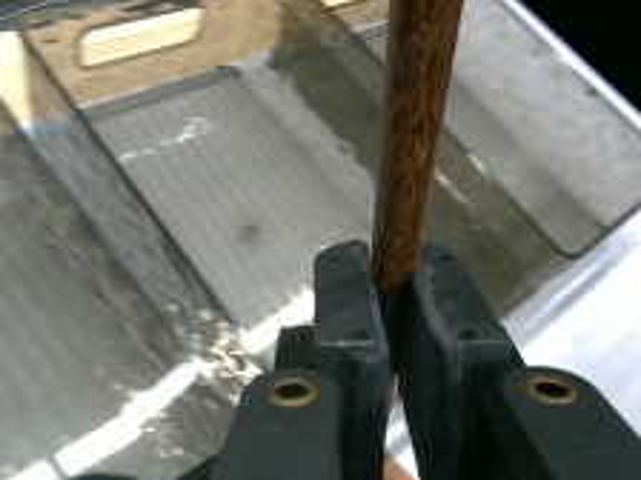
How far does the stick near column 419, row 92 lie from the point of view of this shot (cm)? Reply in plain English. It's 7 cm away.
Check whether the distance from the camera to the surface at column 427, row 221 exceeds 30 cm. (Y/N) Y
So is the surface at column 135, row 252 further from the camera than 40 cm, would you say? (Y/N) N
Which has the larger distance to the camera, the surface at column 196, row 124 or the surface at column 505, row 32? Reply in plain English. It would be the surface at column 505, row 32.
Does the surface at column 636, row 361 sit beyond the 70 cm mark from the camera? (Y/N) N
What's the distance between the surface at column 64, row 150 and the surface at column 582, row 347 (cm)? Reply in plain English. Approximately 34 cm.
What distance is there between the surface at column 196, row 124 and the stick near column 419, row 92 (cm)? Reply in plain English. 36 cm or so.
